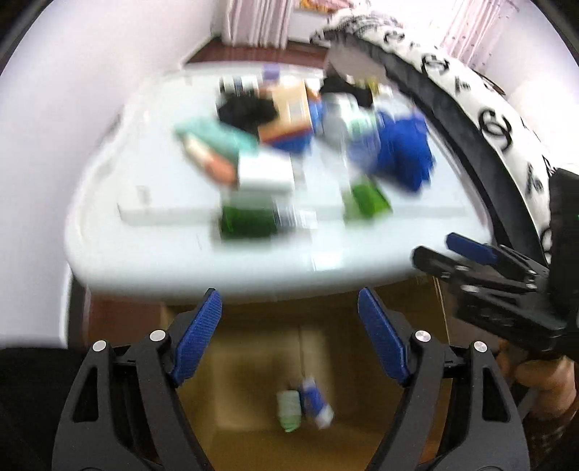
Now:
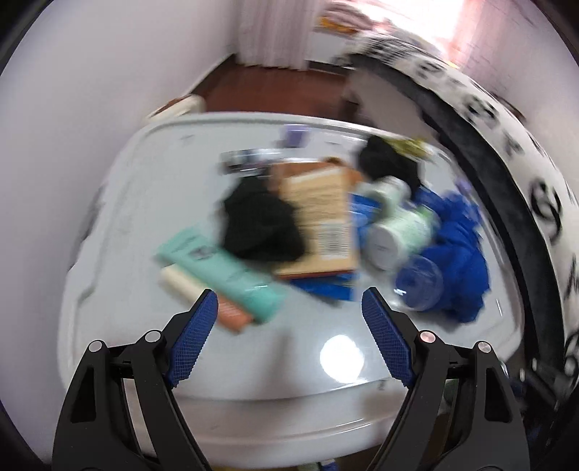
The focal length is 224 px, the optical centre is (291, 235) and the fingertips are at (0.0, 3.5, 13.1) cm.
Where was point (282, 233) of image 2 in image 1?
[261, 108]
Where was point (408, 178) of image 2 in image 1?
[359, 97]
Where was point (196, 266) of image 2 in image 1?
[203, 131]
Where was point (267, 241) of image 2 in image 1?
[251, 113]
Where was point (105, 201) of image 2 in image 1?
[127, 113]
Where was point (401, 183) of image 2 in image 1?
[351, 97]
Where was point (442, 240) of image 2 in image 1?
[384, 129]
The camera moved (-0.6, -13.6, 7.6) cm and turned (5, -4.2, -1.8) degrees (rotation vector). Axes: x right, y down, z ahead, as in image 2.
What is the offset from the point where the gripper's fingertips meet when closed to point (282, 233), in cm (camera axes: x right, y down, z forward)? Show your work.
Same point in image 1: (261, 108)
Lens distortion: too large to triangulate
Depth by eye ≈ 18.3 cm
Right of the camera = (x - centre x) · depth / focal length = (282 - 291) · 18.3 / 224 = -0.7 cm
Down from the camera = (y - centre y) · depth / focal length = (233 - 235) · 18.3 / 224 = -0.2 cm
From the fingertips = (right, down, depth) - fingertips = (-0.7, -0.2, 18.3) - (0.0, 3.5, 13.1) = (-0.7, -3.7, 5.2) cm
Is that point where the fingertips would close? no
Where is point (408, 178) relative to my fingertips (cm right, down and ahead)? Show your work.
Same point in image 1: (359, 97)
Lens distortion: too large to triangulate
Depth by eye ≈ 26.6 cm
Right of the camera ≈ 15.9 cm
Down from the camera ≈ -7.7 cm
From the fingertips = (right, down, depth) - fingertips = (15.9, -7.7, 26.6) - (0.0, 3.5, 13.1) = (15.9, -11.2, 13.5) cm
Is that point where the fingertips would close? no
